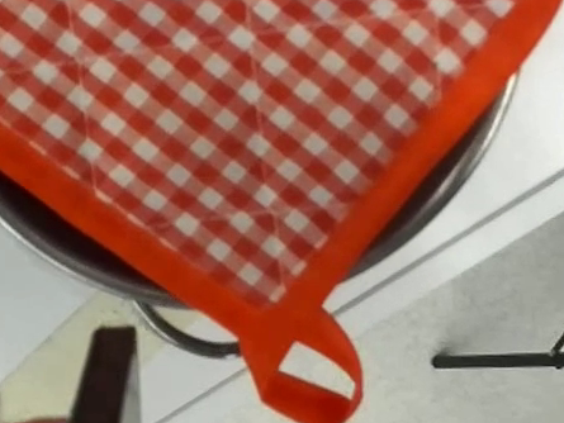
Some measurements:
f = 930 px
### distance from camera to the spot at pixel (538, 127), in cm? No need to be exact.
The spot at pixel (538, 127) sits about 25 centimetres away.

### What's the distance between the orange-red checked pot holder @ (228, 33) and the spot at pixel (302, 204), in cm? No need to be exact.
Best guess: 4 centimetres.

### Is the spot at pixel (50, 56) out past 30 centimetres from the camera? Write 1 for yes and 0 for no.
0

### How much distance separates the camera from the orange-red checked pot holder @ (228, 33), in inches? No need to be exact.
Somewhere near 7 inches.

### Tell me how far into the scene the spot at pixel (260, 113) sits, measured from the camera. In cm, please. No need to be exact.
It's 19 centimetres away.

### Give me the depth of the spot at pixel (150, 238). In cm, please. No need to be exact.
Approximately 19 centimetres.

